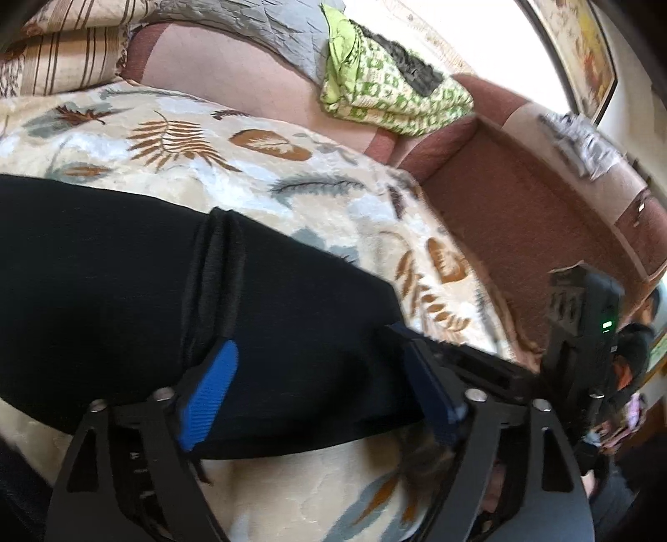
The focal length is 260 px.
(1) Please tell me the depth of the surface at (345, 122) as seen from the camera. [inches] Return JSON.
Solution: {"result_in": 22.5}
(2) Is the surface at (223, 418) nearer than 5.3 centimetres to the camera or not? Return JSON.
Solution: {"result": false}
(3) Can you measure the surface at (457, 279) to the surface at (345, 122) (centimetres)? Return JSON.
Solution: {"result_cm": 46.2}
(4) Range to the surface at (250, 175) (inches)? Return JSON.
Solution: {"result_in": 10.7}
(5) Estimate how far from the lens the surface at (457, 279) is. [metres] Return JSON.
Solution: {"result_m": 0.392}
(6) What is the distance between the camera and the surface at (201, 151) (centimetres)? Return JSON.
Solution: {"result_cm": 23.6}
